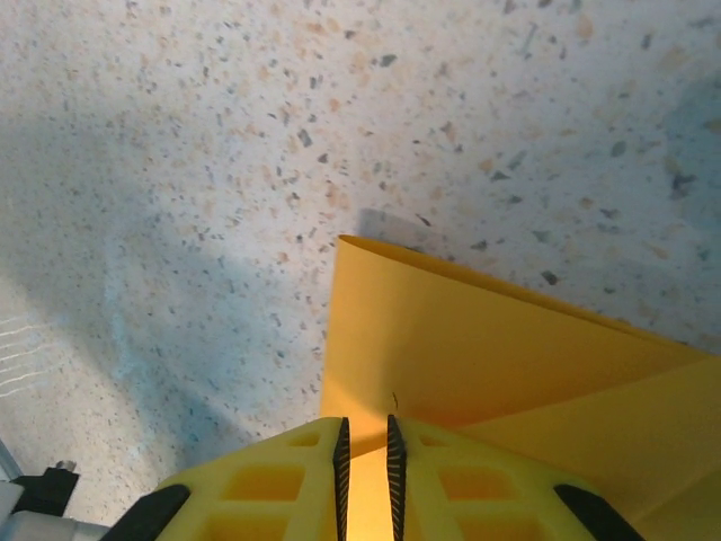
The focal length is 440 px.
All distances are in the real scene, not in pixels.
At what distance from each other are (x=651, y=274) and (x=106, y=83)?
18.8 cm

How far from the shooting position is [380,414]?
0.10 meters

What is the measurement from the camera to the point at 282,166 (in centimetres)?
11.4

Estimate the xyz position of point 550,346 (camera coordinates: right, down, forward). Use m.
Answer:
(0.033, 0.012, 0.076)

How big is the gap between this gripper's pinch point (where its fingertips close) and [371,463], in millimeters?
22

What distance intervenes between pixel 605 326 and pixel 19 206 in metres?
0.33

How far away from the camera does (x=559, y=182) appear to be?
0.07 meters

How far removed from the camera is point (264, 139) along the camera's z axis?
0.382ft

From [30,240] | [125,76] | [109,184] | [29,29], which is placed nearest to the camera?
[125,76]

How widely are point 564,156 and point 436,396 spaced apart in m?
0.05

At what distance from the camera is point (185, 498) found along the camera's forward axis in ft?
0.20

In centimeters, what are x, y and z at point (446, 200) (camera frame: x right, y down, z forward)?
(1.6, -1.5, 8.6)

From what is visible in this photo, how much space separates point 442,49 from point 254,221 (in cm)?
6.9

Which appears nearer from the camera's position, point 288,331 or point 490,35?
point 490,35

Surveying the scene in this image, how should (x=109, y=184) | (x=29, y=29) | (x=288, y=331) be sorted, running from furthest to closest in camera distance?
(x=29, y=29), (x=109, y=184), (x=288, y=331)

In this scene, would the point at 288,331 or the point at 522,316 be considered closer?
the point at 522,316

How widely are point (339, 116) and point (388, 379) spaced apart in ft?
0.20

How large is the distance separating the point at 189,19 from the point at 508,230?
0.11 m

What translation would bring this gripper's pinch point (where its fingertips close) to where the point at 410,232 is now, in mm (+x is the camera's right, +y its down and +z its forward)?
(9, -44, 0)

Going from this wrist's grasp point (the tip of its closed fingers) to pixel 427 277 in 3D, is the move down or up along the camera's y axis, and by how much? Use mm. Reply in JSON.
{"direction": "up", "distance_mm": 34}

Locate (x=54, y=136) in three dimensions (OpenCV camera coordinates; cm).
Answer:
(-15.0, -6.7, 21.3)

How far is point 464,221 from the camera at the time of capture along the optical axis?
0.09 metres

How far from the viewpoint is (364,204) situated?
9.9 centimetres

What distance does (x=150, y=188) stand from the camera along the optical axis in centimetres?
16.2

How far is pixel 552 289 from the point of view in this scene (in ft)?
0.25

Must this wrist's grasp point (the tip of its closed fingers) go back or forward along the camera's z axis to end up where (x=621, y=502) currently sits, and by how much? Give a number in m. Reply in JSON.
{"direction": "back", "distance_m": 0.023}

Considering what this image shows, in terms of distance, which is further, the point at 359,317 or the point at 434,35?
the point at 359,317
